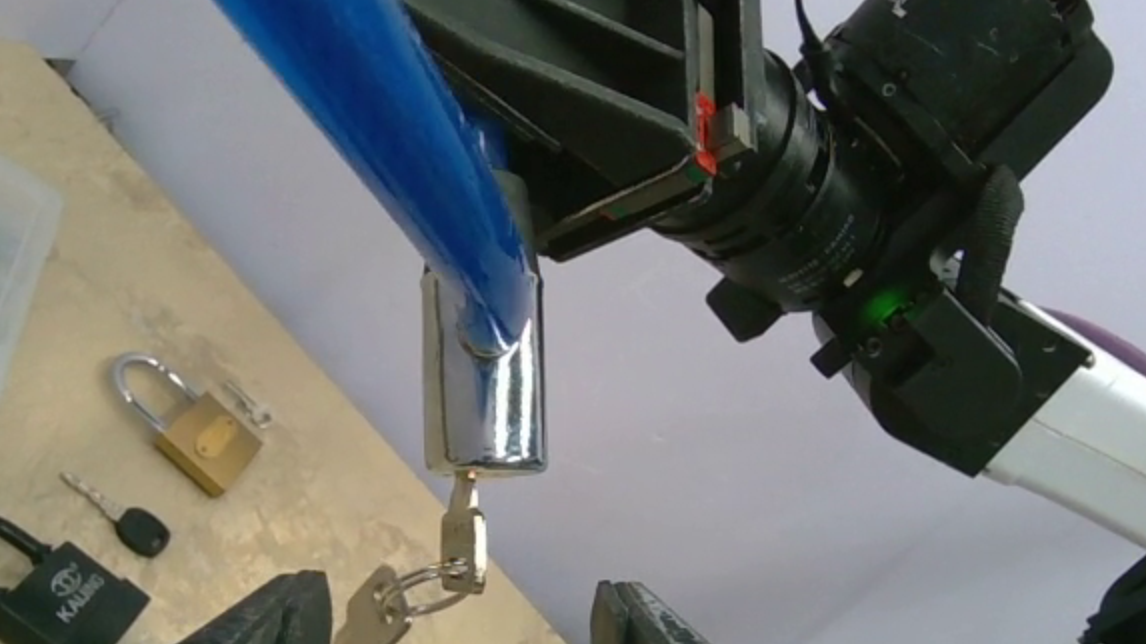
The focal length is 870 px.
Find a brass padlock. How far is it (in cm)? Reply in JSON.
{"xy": [207, 439], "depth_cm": 53.1}
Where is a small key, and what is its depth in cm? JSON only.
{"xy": [141, 529], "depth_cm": 45.6}
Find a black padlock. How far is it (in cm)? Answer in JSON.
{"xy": [65, 613], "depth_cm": 36.7}
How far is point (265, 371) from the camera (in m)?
0.661
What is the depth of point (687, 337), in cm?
70.6
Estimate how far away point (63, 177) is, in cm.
60.8
